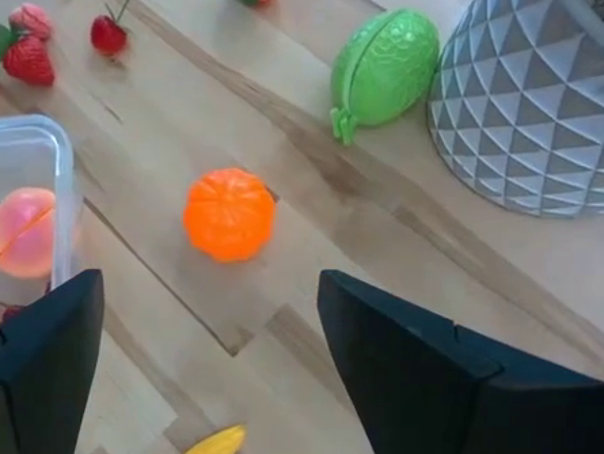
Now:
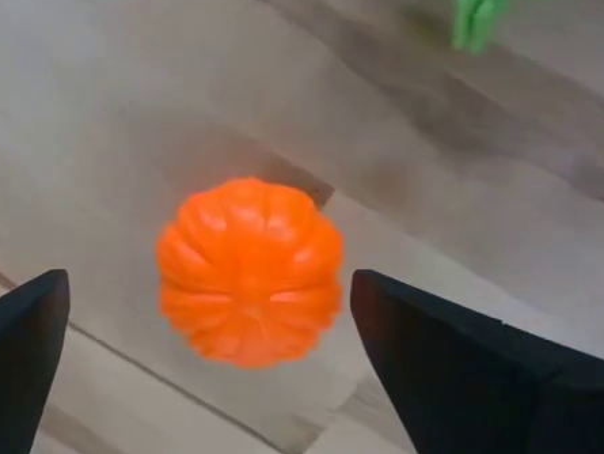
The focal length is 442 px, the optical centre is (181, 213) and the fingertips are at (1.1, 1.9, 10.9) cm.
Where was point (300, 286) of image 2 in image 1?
[250, 205]
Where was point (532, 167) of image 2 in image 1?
[377, 206]
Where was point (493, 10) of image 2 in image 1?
[347, 122]
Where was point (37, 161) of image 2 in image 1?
[140, 158]
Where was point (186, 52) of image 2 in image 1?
[221, 124]
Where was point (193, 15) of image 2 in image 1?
[228, 111]
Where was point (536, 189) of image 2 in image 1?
[379, 217]
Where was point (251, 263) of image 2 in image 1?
[230, 190]
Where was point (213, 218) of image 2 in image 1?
[218, 177]
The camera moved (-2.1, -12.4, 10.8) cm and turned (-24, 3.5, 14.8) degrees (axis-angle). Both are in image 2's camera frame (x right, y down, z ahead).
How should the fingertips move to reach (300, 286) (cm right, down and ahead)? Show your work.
Same point in image 1: (250, 205)
Lens distortion: small
With the camera's turn undone = (250, 205) rotated by (24, -3.5, -14.8) degrees = (198, -7)
Shift in y = -7 - 286 = -293 px
Pixels from centre = -7 - 213 = -220 px
Depth = (focal length * move down - pixels from centre * move ahead) / shift = (442 * (-12.4) - (-220) * 10.8) / (-293) = (-5480.8 - (-2376)) / (-293) = -3104.8 / (-293) = 10.6 cm
Right of the camera = (x - centre x) * depth / focal length = (300 - 181) * 10.6 / 442 = 2.9 cm
Down from the camera = (y - centre y) * depth / focal length = (286 - 213) * 10.6 / 442 = 1.8 cm
From the fingertips = (right, down, depth) - fingertips = (2.9, 1.8, 10.6) - (1.1, 1.9, 10.9) = (1.8, -0.1, -0.3) cm
Is that point where the fingertips would close? yes
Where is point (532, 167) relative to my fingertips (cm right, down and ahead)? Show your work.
Same point in image 1: (377, 206)
Lens distortion: small
With the camera's turn undone = (377, 206) rotated by (24, -3.5, -14.8) degrees = (333, -42)
Shift in y = -42 - 167 = -209 px
Pixels from centre = -42 - 213 = -255 px
Depth = (focal length * move down - pixels from centre * move ahead) / shift = (442 * (-12.4) - (-255) * 10.8) / (-209) = (-5480.8 - (-2754)) / (-209) = -2726.8 / (-209) = 13.0 cm
Right of the camera ~ 10.5 cm
Down from the camera ~ -1.4 cm
From the fingertips = (right, down, depth) - fingertips = (10.5, -1.4, 13.0) - (1.1, 1.9, 10.9) = (9.4, -3.3, 2.1) cm
Is that point where the fingertips would close? no
